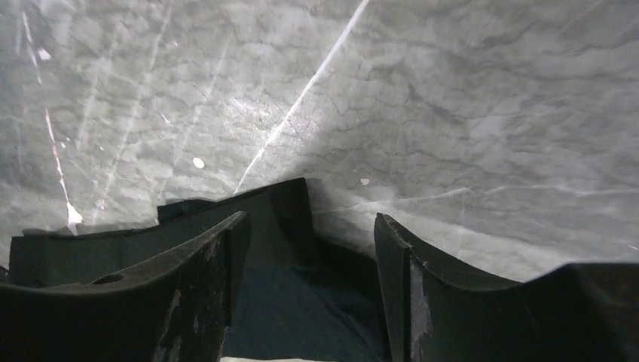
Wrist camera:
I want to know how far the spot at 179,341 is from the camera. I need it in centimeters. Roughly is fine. 7
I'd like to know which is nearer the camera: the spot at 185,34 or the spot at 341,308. spot at 185,34
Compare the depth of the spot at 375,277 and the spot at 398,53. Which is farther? spot at 375,277
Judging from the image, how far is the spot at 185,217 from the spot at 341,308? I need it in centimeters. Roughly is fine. 11
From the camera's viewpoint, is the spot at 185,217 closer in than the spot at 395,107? no
